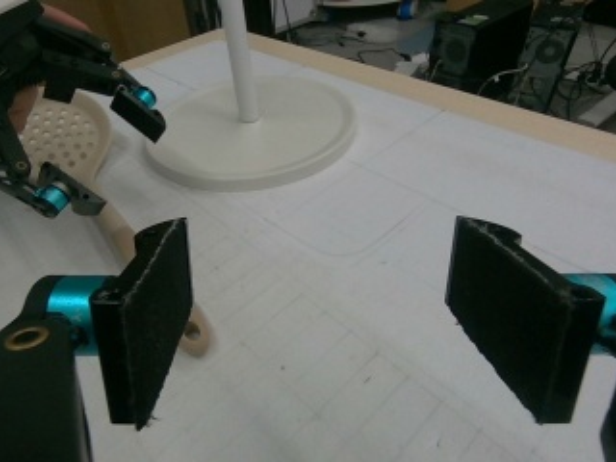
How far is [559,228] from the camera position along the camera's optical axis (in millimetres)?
294

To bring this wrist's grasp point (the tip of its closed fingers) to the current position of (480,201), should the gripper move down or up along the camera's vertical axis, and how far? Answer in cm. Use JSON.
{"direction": "up", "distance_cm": 2.9}

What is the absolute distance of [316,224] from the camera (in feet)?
1.013

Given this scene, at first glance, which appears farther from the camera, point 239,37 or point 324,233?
point 239,37

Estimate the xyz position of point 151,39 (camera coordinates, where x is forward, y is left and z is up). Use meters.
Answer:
(1.720, 0.666, 0.813)

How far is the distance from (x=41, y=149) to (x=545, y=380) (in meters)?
0.429

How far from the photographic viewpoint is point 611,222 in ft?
0.971

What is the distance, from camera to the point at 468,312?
0.106 meters

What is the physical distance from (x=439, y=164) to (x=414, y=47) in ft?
7.299

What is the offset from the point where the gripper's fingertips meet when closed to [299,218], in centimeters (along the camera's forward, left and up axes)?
(20.2, 0.7, 1.6)

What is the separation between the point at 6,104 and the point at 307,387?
23.2 cm

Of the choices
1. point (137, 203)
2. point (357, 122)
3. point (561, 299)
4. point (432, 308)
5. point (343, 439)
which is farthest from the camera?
point (357, 122)

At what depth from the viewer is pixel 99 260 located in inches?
11.45

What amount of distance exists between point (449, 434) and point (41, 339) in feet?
0.617

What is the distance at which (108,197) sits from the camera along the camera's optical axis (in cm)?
34.7

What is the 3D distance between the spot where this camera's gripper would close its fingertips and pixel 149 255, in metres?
0.044

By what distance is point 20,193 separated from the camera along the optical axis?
22.3 centimetres

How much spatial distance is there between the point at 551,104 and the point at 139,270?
6.265 feet

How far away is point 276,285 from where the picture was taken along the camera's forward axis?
0.267 meters

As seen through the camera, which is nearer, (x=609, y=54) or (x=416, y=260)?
(x=416, y=260)

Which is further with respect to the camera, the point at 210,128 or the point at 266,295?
the point at 210,128

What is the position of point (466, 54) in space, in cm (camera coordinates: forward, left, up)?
(147.3, -54.1, 60.5)

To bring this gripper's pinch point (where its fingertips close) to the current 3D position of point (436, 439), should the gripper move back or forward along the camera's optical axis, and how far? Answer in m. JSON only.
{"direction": "forward", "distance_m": 0.082}

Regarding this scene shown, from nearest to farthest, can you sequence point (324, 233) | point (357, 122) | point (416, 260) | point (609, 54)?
point (416, 260)
point (324, 233)
point (357, 122)
point (609, 54)

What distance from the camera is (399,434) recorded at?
0.197 metres

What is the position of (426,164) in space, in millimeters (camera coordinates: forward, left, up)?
(359, -98, 56)

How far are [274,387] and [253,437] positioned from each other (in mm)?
27
